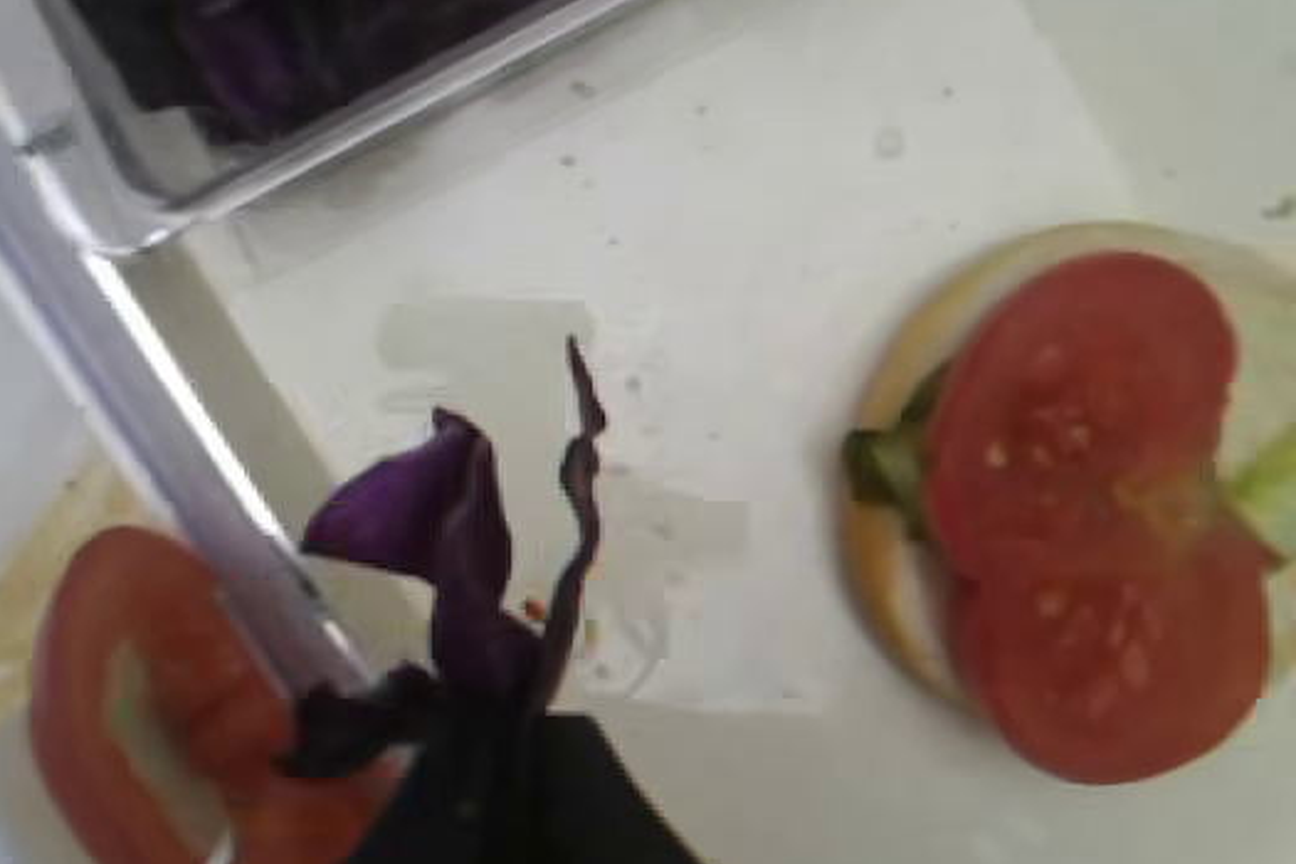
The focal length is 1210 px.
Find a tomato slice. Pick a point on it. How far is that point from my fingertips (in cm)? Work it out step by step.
Where the fingertips would meet: pixel (519, 802), depth ≈ 12.1 cm
Tomato slice: pixel (1075, 430), depth ≈ 19.9 cm
Ahead = object depth - fingertip depth = 19.9 - 12.1 = 7.8 cm
Right of the fingertips ≈ 9.1 cm
Down from the fingertips ≈ -4.3 cm
Distance = sqrt(ahead^2 + right^2 + down^2) = sqrt(7.8^2 + 9.1^2 + (-4.3)^2) = 12.7 cm
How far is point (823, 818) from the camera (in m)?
0.236
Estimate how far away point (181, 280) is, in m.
0.217
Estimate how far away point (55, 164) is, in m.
0.173
